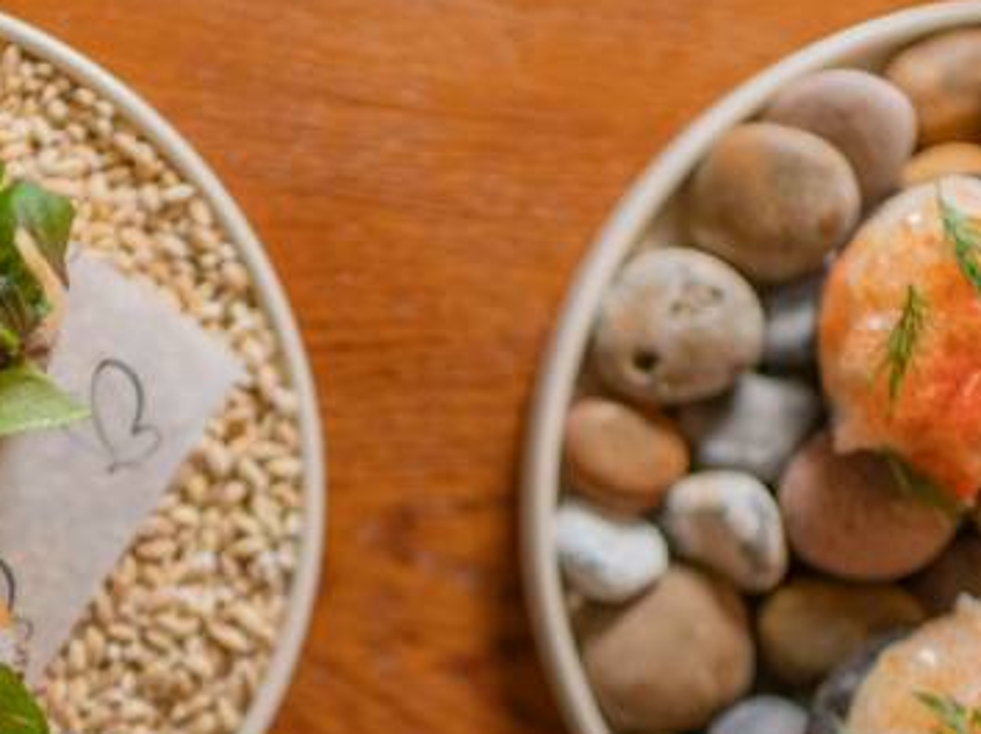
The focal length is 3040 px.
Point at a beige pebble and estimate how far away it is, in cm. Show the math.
Pixel: (857, 516)
Edges: (780, 480), (940, 552)
Span in the image = √((940 − 780)² + (552 − 480)²) = 175 px
Real span ≈ 3.4 cm
Depth = focal length × real span ÷ span in the image = 3040 × 3.4 ÷ 175 = 59.1 cm
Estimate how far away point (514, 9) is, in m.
0.621
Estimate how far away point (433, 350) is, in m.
0.619
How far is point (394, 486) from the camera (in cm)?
61.8
